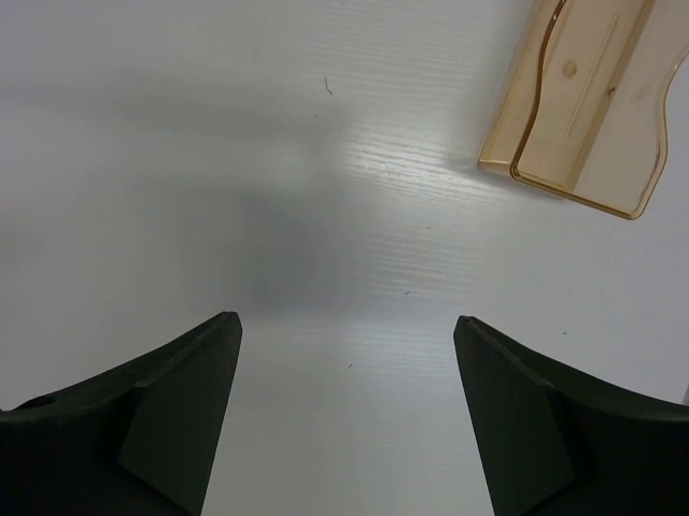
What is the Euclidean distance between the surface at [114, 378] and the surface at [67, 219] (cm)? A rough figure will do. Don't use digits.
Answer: Twenty-three centimetres
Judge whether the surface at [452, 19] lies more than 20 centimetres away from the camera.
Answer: Yes
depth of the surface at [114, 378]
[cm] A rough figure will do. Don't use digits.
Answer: Nine centimetres
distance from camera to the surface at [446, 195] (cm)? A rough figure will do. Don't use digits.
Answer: Twenty-eight centimetres
